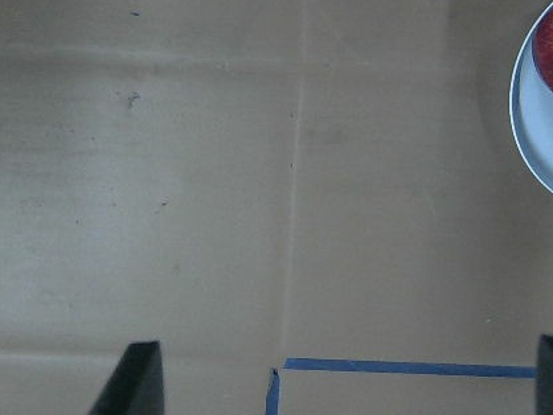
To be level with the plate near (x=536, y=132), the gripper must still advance 29.9cm.
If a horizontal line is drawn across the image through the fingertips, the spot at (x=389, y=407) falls below it.
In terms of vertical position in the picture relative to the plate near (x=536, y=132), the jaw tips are further down.
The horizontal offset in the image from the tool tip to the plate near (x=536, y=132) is 16.0cm to the right.
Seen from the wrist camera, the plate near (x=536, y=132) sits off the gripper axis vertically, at 2.8cm up.
